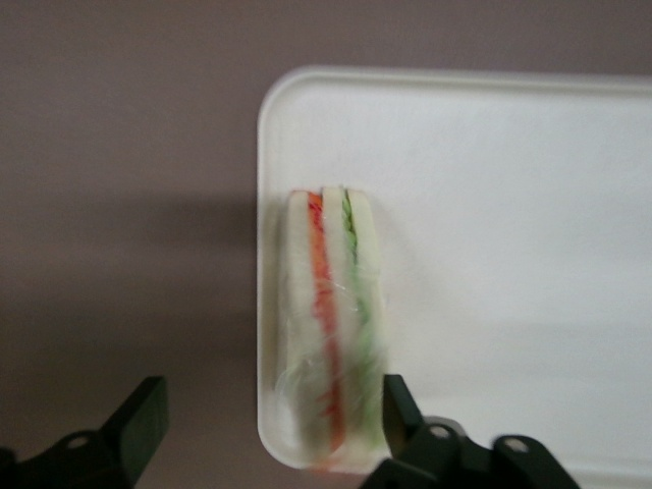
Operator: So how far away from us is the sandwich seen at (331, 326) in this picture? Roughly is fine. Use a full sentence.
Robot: From where the picture was taken, the sandwich seen at (331, 326) is about 17cm away.
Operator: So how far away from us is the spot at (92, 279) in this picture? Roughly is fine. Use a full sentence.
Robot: From where the picture was taken, the spot at (92, 279) is about 27cm away.
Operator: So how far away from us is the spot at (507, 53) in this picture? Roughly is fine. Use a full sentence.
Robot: From where the picture was taken, the spot at (507, 53) is about 23cm away.
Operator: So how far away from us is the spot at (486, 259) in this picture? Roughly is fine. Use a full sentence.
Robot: From where the picture was taken, the spot at (486, 259) is about 25cm away.
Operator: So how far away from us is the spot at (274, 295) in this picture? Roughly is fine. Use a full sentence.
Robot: From where the picture was taken, the spot at (274, 295) is about 26cm away.
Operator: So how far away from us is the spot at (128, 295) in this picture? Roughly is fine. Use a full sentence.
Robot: From where the picture was taken, the spot at (128, 295) is about 27cm away.
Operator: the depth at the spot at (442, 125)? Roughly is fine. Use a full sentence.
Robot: Seen from the camera, the spot at (442, 125) lies at a depth of 24cm.
